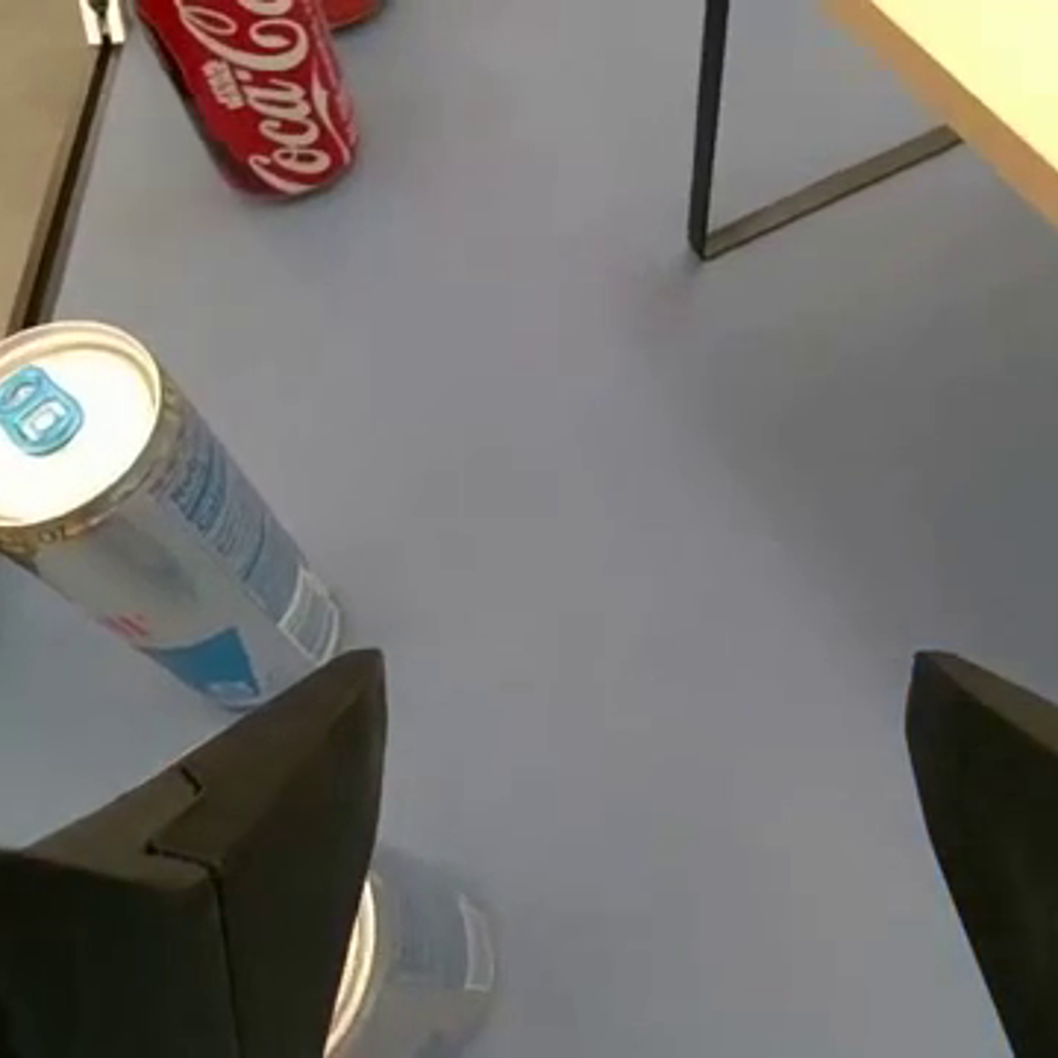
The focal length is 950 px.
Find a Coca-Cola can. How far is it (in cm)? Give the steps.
Location: (248, 57)
Opposite edges: (186, 107), (339, 66)
Size in the image = sqrt((339 - 186)^2 + (107 - 66)^2) = 158 px
Actual size: about 6.2 cm
Depth = focal length * actual size / size in the image = 950 * 6.2 / 158 = 37.3 cm
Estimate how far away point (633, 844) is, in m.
0.282
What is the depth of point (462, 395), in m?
0.359
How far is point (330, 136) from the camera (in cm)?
39.4
